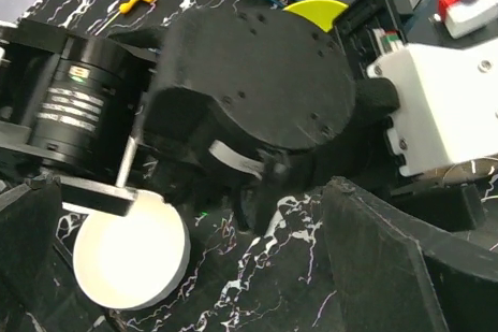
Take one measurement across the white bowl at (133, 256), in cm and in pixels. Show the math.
Real size ≈ 11.9 cm
Edge pixels: (76, 280), (187, 229)
Size in pixels = sqrt((187 - 76)^2 + (280 - 229)^2) = 122 px
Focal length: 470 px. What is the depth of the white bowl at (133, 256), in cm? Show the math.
Depth = focal length * real size / size in pixels = 470 * 11.9 / 122 = 45.8 cm
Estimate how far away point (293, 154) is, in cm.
15.9
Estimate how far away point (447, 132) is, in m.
0.18
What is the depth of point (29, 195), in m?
0.12
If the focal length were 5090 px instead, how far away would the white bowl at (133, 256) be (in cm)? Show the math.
Depth = focal length * real size / size in pixels = 5090 * 11.9 / 122 = 496.5 cm
